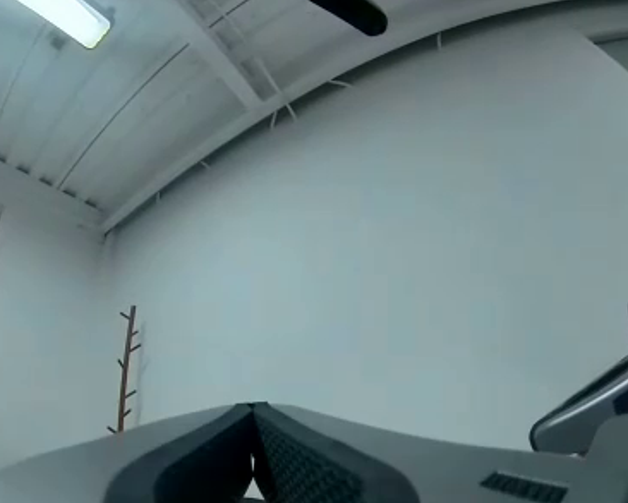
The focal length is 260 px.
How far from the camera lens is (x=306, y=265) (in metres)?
1.193

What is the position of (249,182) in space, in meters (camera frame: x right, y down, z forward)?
(-0.386, -0.433, 1.555)

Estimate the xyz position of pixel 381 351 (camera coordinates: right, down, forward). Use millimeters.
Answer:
(262, 364, 938)

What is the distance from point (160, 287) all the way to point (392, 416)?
1518 mm

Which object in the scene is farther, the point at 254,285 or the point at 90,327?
the point at 90,327

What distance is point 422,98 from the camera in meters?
1.317

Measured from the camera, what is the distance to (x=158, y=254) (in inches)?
64.63

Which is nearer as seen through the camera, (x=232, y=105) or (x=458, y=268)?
(x=458, y=268)

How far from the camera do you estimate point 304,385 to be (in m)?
0.980

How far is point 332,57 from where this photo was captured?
1.409 metres

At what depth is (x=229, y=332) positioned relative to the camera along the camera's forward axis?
1187mm

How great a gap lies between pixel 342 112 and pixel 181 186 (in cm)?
130.6

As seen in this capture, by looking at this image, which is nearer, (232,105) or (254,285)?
(254,285)

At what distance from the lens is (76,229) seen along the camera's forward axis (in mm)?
1720

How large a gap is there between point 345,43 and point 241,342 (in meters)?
1.821

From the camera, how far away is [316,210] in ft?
4.236

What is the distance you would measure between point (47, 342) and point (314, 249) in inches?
79.69

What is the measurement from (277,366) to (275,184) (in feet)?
3.216

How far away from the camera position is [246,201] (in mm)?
1503

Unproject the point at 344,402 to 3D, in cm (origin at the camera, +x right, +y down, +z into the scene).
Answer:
(13.4, 56.6, 90.4)

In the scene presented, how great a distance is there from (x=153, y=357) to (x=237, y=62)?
1.890m
